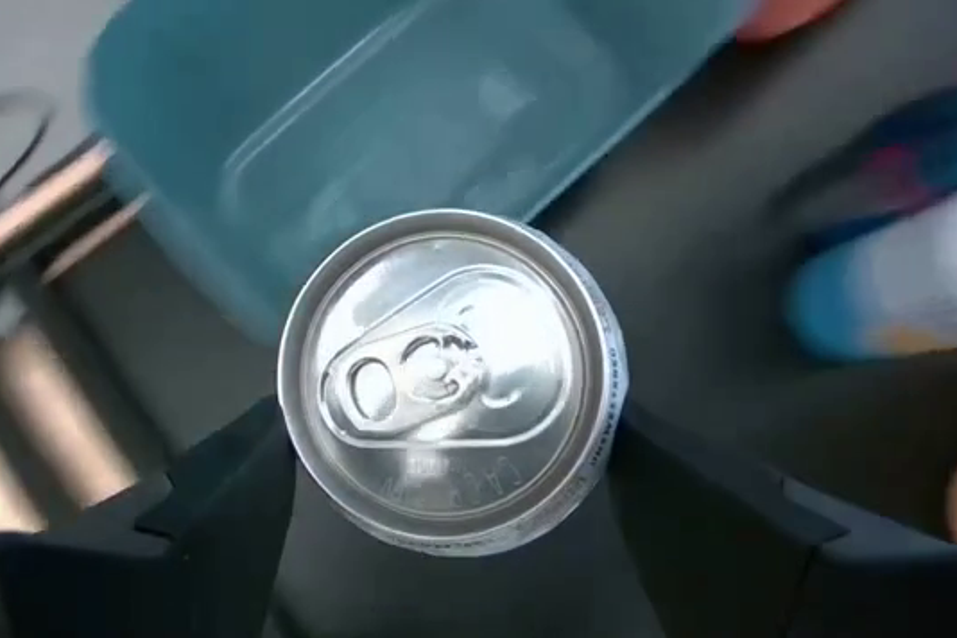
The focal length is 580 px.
1. Shift the hand to face the blue bin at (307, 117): how much over and up or down? (in cm)
6.8cm left and 5.6cm up.
2. Please estimate how far the blue bin lies ahead of the gripper tips along its pointing axis. (in cm)
Approx. 28.8cm.
